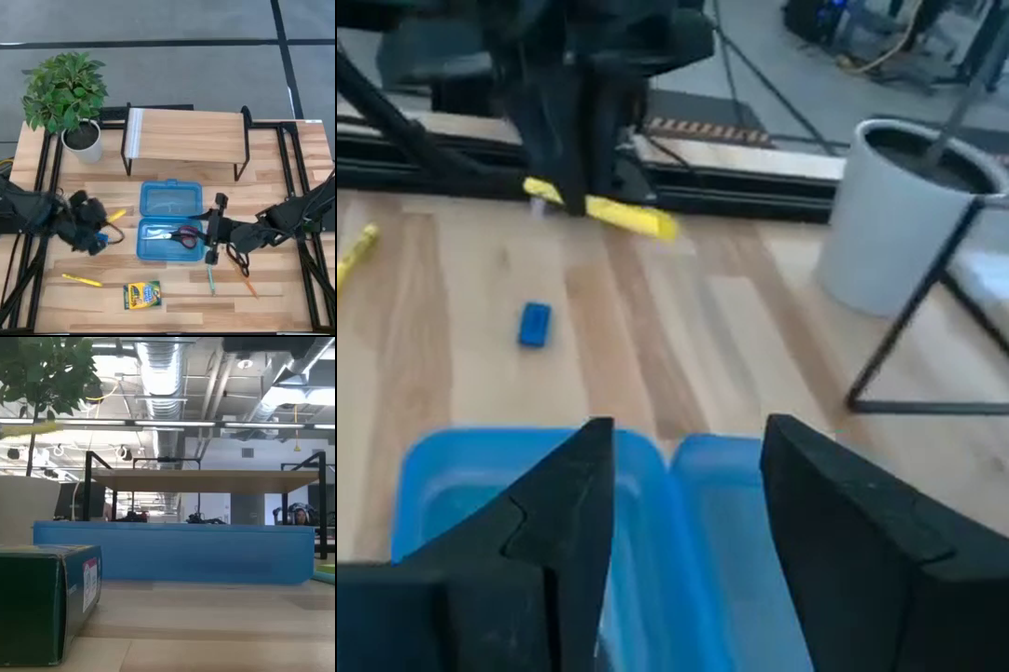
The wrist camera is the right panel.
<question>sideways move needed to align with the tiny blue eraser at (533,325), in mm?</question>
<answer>left: 85</answer>
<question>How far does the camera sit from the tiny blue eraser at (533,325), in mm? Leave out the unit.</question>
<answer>448</answer>
